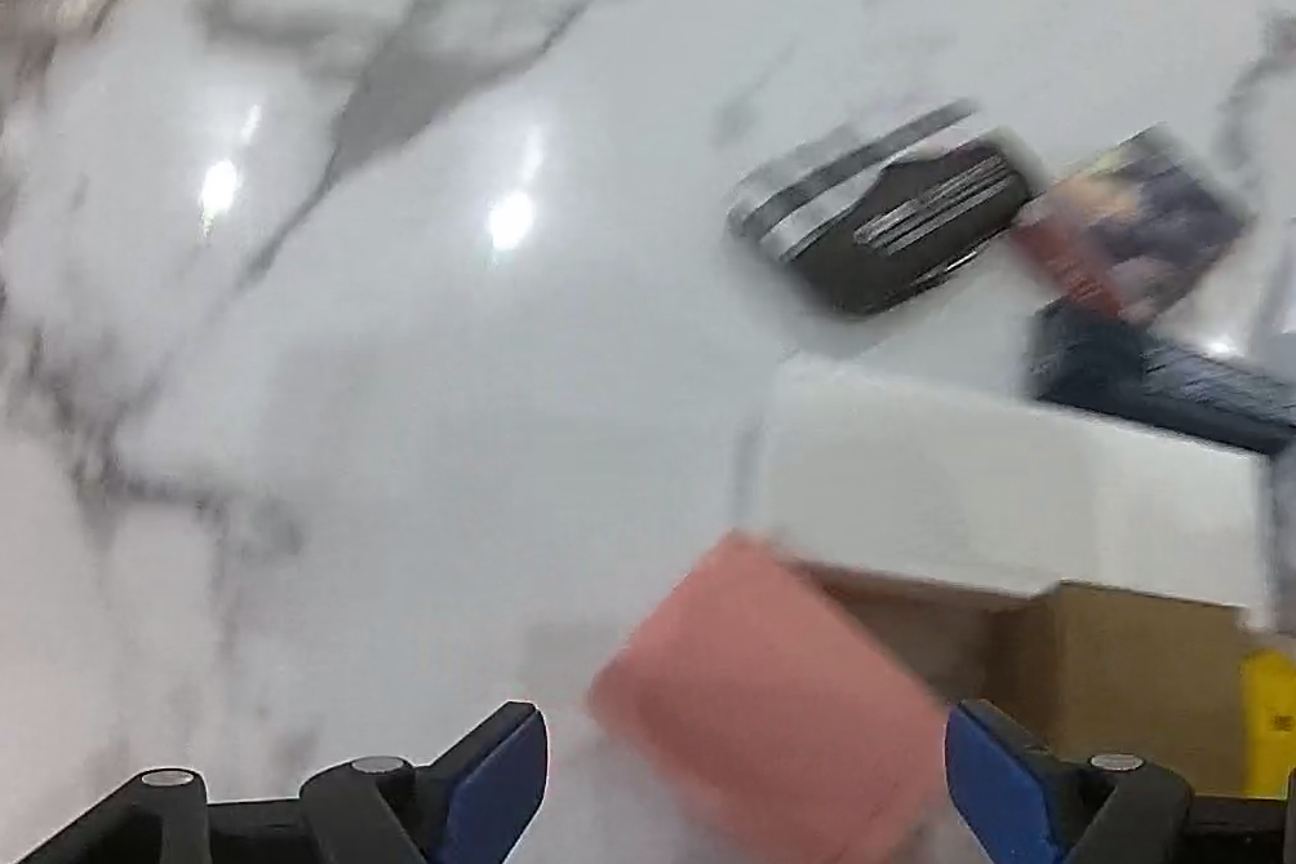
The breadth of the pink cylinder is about 7.3 centimeters.
